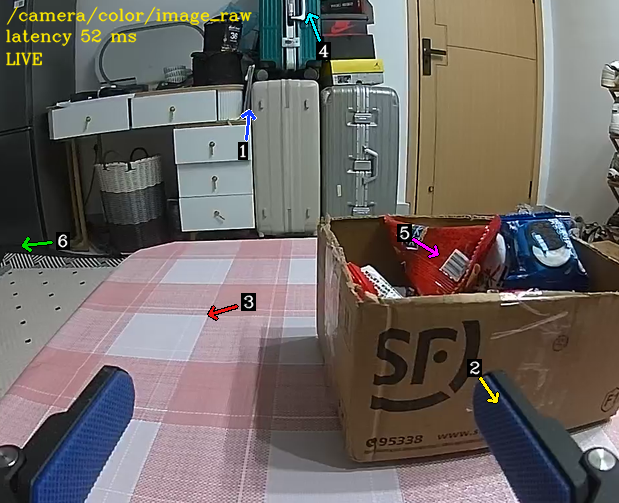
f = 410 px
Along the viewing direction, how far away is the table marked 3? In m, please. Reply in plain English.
By my estimate, the table marked 3 is 0.49 metres from the camera.

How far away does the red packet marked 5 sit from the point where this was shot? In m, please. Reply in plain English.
The estimated depth of the red packet marked 5 from the camera is 0.32 metres.

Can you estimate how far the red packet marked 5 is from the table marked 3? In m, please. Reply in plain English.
In the real scene, the table marked 3 and the red packet marked 5 are separated by 0.29 metres, point to point.

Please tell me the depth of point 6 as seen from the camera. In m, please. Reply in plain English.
The camera depth at point 6 is 2.01 metres.

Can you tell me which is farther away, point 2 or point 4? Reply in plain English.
Of point 2 and point 4, the camera is farther from point 4.

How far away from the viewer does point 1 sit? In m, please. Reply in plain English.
The picture puts point 1 at a depth of 2.05 metres.

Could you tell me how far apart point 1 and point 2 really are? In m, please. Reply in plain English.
As the crow flies, point 1 to point 2 is 2.13 metres.

